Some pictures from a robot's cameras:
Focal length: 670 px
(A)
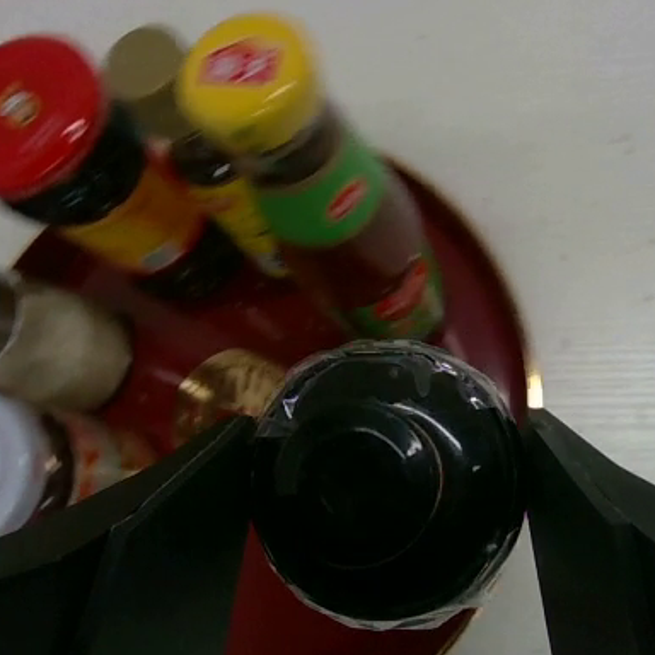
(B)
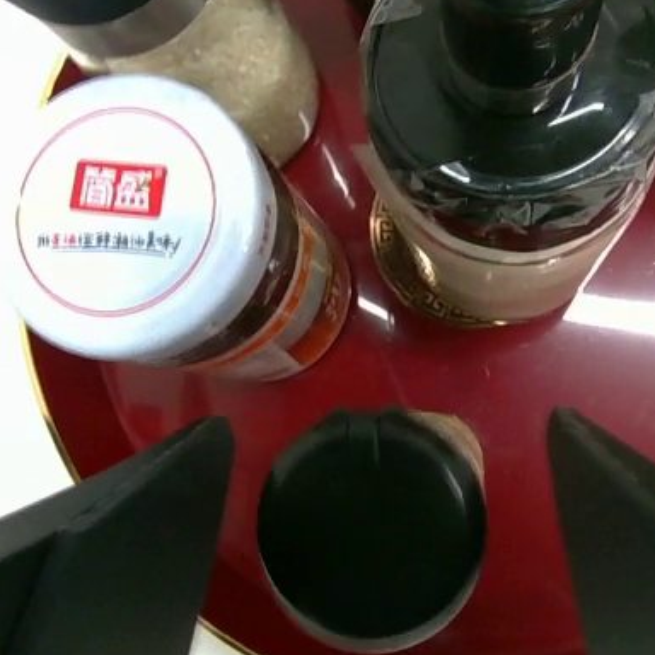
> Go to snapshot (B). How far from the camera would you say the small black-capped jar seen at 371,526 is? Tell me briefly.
The depth is 0.11 meters.
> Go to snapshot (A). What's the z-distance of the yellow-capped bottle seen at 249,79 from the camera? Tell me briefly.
Roughly 0.16 meters from the viewpoint.
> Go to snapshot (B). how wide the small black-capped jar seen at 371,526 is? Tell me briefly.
Around 0.04 meters across.
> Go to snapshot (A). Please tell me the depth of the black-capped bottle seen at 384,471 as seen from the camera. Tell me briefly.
0.13 meters or so.
